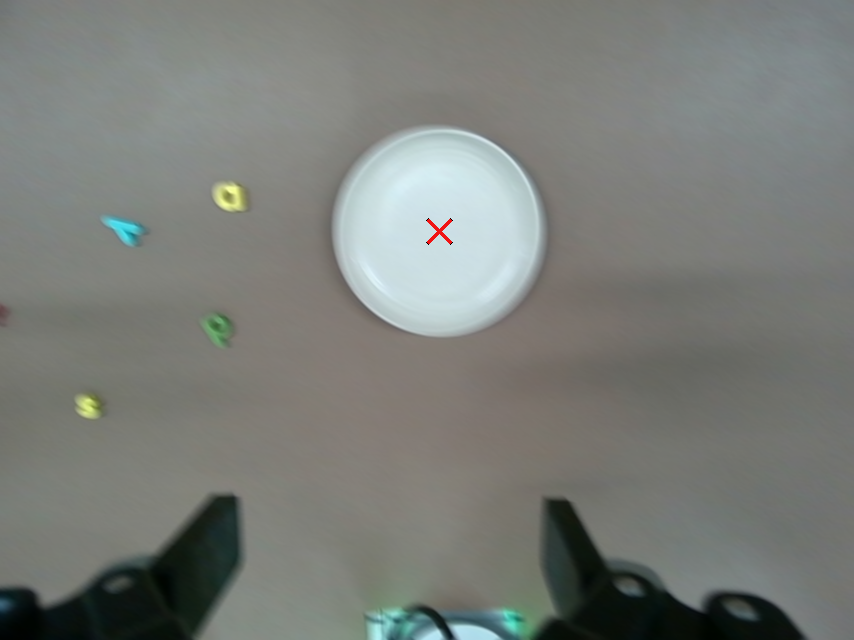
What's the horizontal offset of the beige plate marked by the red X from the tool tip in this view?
2.3 centimeters right

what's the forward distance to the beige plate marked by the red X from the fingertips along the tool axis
36.5 centimeters

